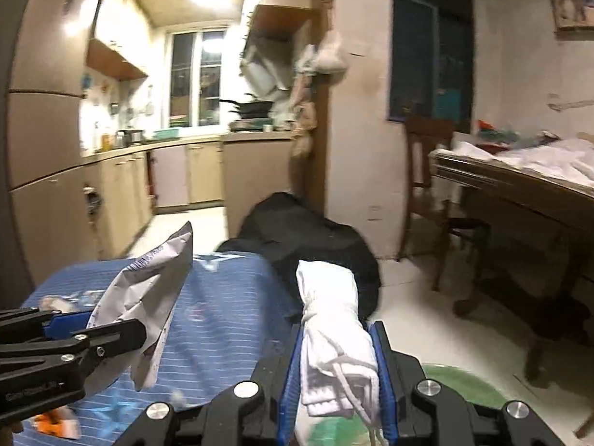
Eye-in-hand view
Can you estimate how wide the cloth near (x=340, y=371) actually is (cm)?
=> Roughly 2.5 centimeters.
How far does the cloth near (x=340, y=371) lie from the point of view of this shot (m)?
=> Depth: 0.092 meters.
